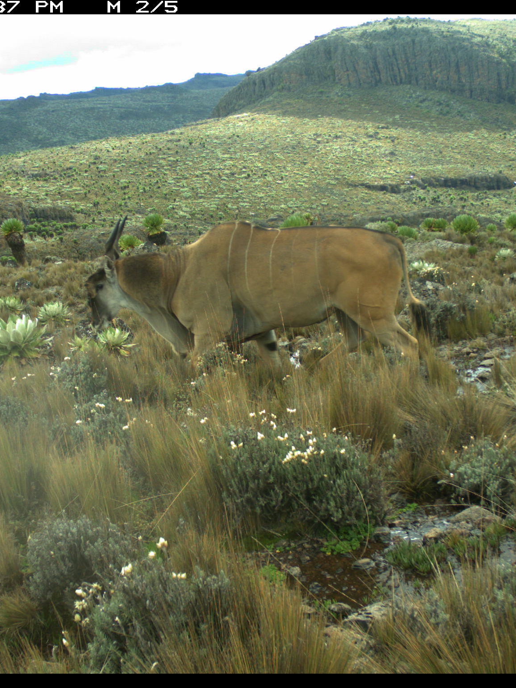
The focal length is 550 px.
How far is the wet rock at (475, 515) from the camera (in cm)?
292.8
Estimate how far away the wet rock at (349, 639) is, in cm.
202.7
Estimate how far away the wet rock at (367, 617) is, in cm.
219.7
